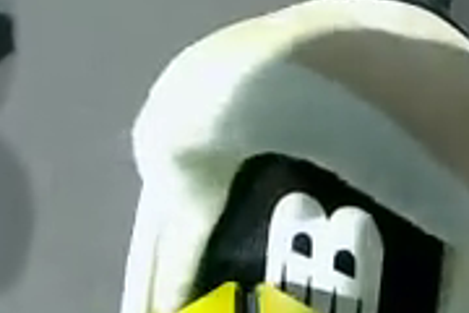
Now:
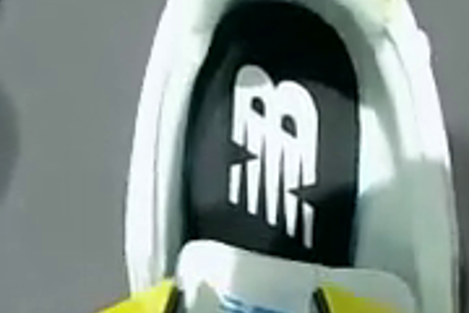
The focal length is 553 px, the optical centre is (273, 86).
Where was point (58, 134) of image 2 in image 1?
[79, 215]
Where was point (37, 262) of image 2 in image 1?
out of view
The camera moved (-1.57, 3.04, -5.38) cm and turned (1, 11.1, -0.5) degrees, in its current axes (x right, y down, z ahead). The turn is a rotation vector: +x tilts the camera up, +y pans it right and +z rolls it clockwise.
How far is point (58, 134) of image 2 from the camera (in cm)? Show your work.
Match in image 1: (79, 215)
Lens distortion: too large to triangulate
Depth by eye ≈ 23.4 cm
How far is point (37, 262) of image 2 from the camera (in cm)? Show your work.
Match in image 1: out of view, so can't triangulate
Depth by eye ≈ 22.6 cm
